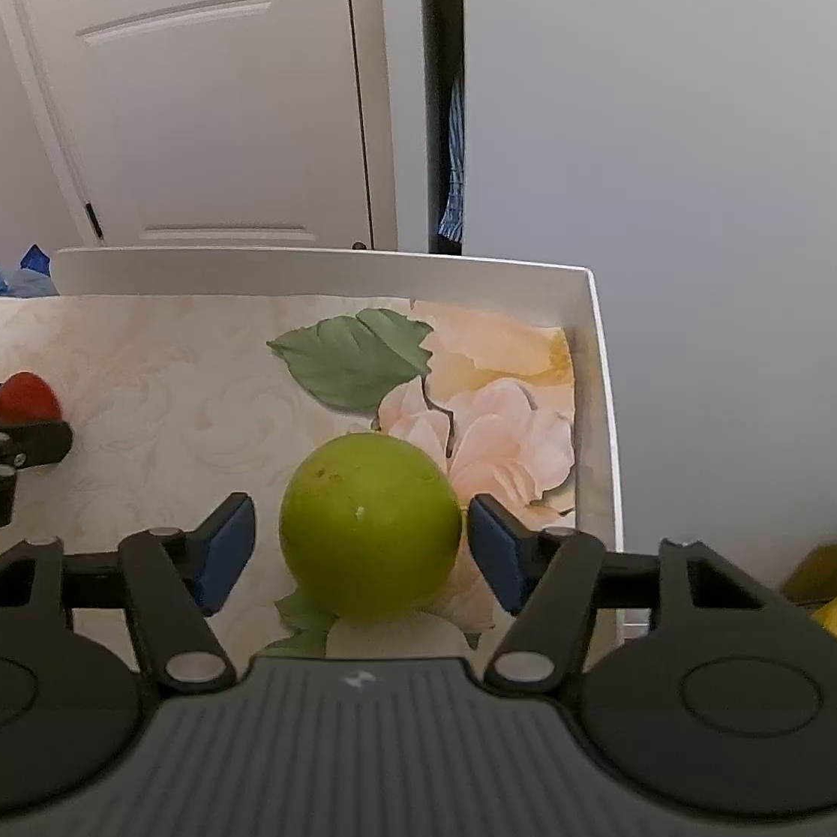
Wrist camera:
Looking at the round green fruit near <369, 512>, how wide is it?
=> 4.8 centimeters
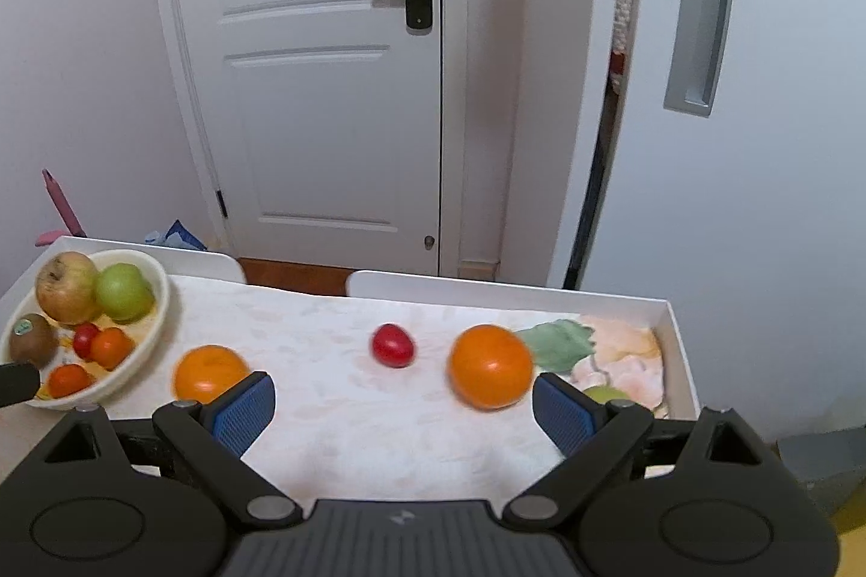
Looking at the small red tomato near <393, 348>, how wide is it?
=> 3.5 centimeters
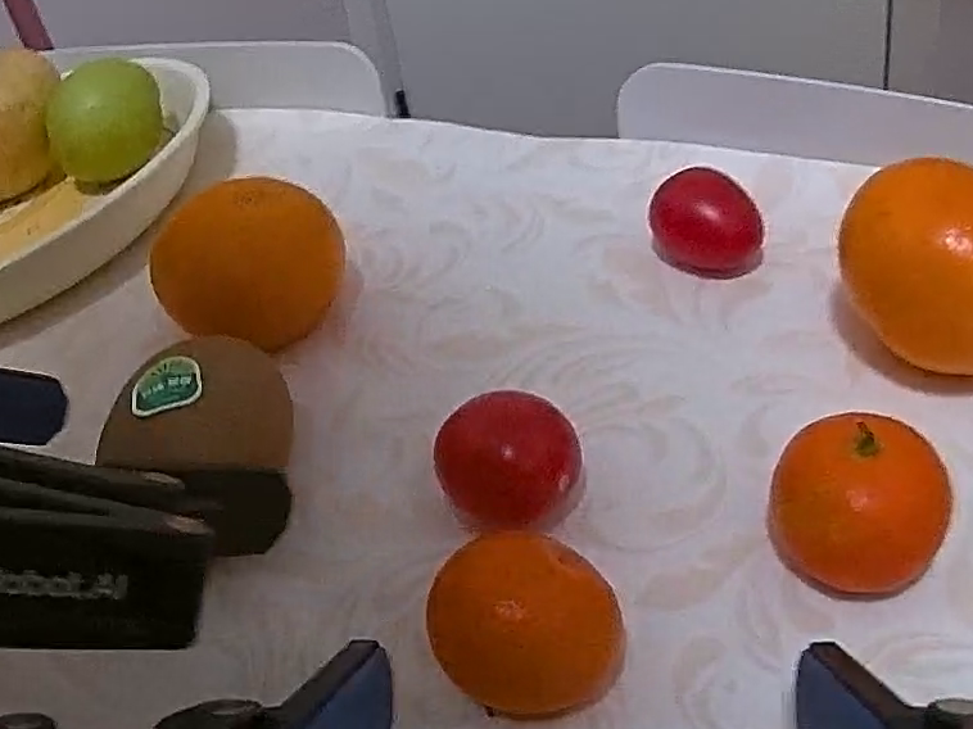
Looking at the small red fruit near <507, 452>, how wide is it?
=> 3.1 centimeters
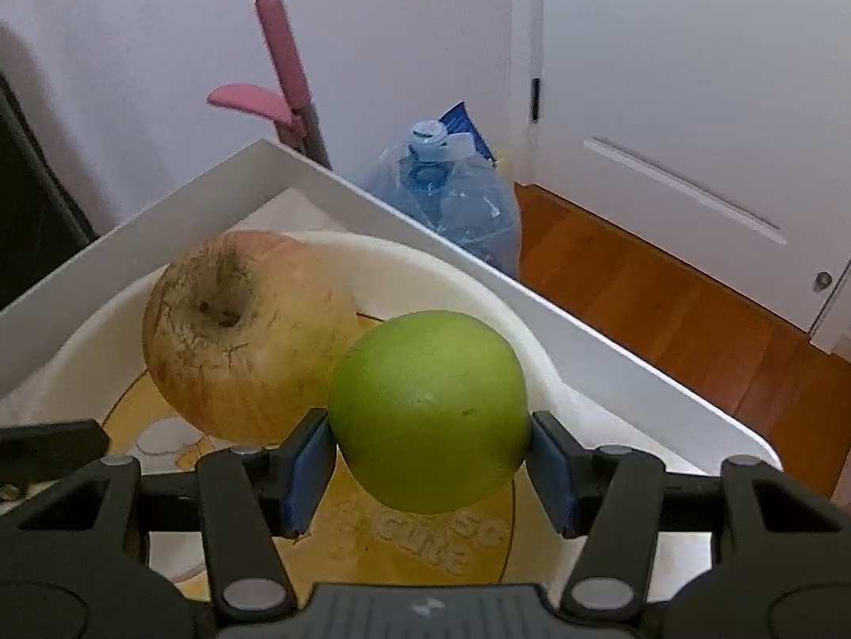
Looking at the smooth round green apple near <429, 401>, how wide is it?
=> 4.4 centimeters
